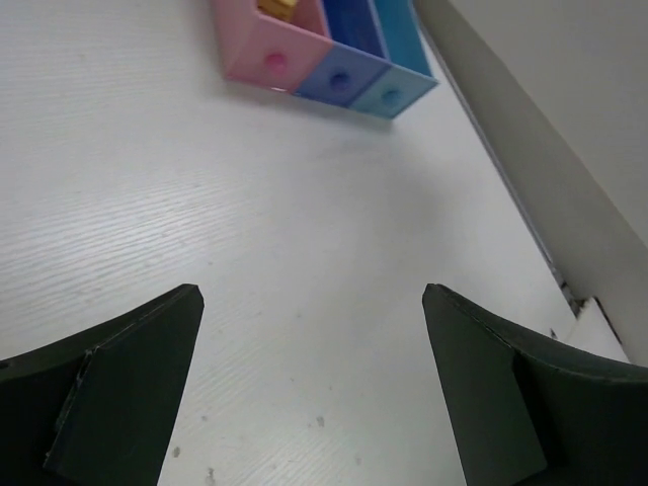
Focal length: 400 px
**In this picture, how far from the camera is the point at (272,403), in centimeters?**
~28.8 centimeters

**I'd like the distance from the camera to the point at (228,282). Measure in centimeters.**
~29.8 centimeters

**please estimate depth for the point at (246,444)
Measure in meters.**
~0.268 meters

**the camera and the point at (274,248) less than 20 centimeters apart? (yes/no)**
no

